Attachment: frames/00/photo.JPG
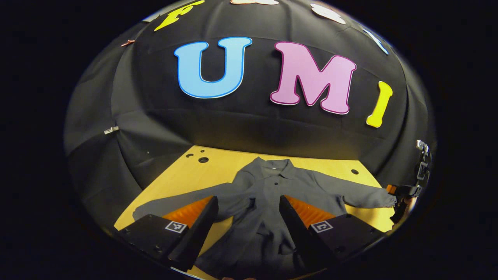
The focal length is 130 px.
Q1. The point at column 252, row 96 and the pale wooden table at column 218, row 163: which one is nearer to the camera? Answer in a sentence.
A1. I'd say the point at column 252, row 96.

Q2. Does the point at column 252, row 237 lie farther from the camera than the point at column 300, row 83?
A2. no

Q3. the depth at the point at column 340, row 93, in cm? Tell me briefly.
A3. Maybe 37.3 centimeters.

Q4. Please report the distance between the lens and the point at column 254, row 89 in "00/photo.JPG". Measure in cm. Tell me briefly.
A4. Roughly 43.4 centimeters from the viewpoint.

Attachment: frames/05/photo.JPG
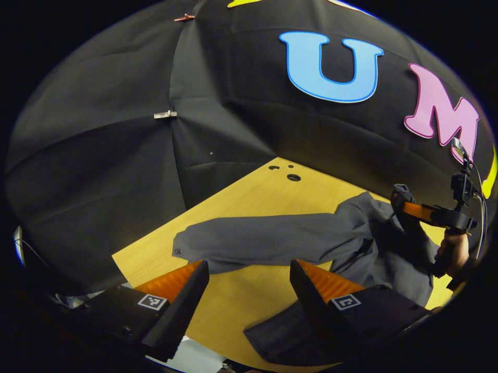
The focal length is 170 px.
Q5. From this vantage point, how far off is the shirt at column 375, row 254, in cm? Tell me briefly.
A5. Estimated at 25.7 centimeters.

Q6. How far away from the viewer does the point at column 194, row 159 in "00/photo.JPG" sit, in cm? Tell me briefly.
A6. 59.8 centimeters from the camera.

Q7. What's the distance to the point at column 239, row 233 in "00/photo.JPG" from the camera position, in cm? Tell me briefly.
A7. Roughly 23.9 centimeters.

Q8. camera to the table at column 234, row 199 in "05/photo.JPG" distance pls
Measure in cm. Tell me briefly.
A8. Roughly 47.0 centimeters from the viewpoint.

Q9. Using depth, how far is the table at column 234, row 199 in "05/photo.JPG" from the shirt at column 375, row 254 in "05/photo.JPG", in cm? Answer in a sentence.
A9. The distance is about 40.1 centimeters.

